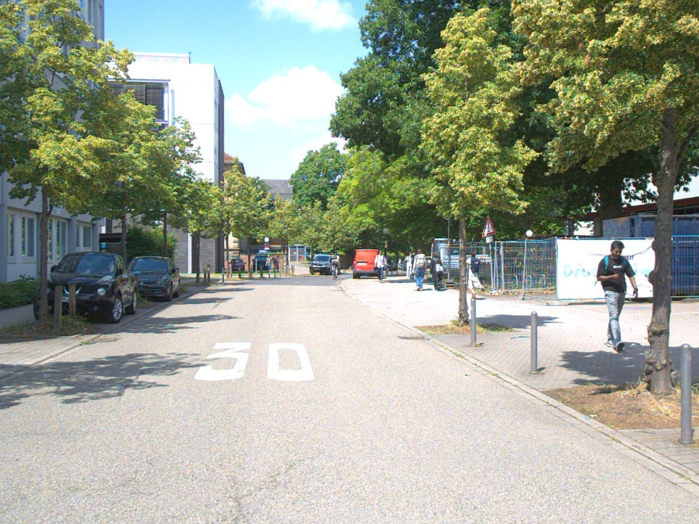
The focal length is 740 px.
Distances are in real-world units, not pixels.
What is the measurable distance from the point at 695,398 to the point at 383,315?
12620 mm

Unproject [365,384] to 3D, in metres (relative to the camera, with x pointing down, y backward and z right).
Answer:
(1.40, -8.87, 0.19)

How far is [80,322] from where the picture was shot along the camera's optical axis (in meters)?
15.5

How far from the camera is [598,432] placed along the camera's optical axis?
21.9 ft

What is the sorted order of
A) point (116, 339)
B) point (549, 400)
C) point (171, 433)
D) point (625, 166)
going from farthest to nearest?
1. point (625, 166)
2. point (116, 339)
3. point (549, 400)
4. point (171, 433)

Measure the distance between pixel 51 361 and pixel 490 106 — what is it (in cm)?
945

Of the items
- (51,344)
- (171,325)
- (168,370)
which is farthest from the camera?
(171,325)

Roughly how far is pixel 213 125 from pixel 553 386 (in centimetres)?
5847

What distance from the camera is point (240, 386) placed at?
8648mm

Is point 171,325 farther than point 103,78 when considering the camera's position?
Yes

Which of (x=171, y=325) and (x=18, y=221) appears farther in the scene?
(x=18, y=221)

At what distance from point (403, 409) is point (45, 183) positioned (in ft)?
30.2

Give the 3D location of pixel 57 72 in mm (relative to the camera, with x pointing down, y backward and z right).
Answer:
(-3469, -14232, -5590)

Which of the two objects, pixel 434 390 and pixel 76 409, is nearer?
pixel 76 409

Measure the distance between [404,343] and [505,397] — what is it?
5.15 metres

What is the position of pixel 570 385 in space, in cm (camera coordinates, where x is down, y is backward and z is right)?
(143, -899, 269)

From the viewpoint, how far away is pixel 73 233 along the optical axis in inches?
1375

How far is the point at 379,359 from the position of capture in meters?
11.2

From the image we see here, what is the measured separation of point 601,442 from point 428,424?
1501mm

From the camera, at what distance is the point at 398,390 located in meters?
8.69

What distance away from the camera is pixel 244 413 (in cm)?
716

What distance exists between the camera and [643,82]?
7.24 metres

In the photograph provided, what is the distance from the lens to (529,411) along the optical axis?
7.50m
